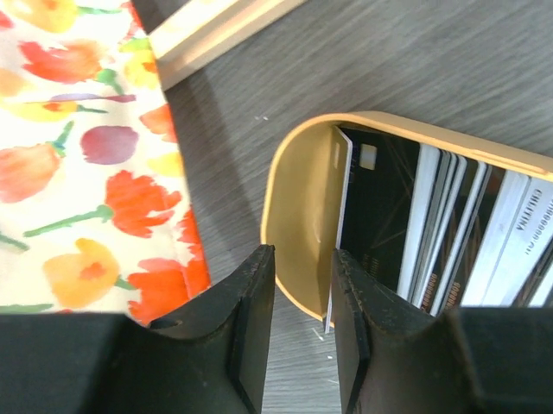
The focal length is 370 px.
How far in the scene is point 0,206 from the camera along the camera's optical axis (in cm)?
16.1

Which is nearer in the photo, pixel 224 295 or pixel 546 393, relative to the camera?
pixel 546 393

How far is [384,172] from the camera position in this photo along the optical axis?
6.50 inches

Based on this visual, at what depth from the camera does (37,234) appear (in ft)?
0.54

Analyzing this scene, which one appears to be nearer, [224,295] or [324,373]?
[224,295]

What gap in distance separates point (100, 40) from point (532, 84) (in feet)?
0.66

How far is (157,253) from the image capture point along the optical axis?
18.9 centimetres

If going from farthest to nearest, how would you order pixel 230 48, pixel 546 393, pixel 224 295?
1. pixel 230 48
2. pixel 224 295
3. pixel 546 393

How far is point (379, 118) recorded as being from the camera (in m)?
0.15

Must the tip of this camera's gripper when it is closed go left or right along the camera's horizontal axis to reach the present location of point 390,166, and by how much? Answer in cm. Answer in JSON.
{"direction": "right", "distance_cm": 4.0}

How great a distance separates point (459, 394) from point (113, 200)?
0.588 feet

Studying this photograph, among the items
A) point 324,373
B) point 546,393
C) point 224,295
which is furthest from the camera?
point 324,373

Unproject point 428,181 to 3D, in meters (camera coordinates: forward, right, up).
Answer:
(0.152, 0.064, 0.011)

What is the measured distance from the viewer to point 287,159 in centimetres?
17.8

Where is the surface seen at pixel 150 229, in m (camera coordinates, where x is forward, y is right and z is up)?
(0.190, -0.061, -0.011)

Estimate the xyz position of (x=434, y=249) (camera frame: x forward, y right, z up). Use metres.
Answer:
(0.161, 0.071, -0.019)

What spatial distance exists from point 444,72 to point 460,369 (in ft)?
0.53

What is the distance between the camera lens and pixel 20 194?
165mm

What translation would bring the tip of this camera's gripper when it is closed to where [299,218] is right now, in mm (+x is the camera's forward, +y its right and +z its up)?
(55, 3, 12)

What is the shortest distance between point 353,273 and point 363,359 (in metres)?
0.05

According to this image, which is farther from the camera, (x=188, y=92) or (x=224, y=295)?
(x=188, y=92)

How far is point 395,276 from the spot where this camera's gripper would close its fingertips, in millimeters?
53

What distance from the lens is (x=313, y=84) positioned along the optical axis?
201 millimetres

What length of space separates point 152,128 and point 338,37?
0.11 metres

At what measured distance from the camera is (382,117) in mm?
158

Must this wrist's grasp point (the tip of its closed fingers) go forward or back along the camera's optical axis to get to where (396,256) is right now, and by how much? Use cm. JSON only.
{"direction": "forward", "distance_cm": 2.0}

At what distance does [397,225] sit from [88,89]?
16.1 cm
